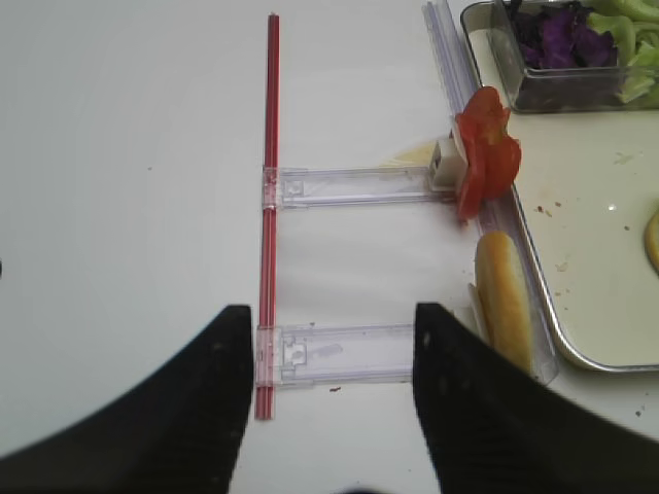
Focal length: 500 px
how far left-right is the tray seen at 587,184 relative to the hand
Report lengths in cm.
right: 20.7 centimeters
how far left-right is the red strip seen at 264,409 relative to the hand
Report lengths in cm.
left: 4.1 centimeters
how much further forward from the fingertips to the red strip seen at 264,409
Report lengths in cm.
approximately 14.8 centimeters
Up or down, and how much, to bring the fingers in line with the red strip seen at 264,409 in the wrist camera picture in cm?
down: 15.2 centimeters
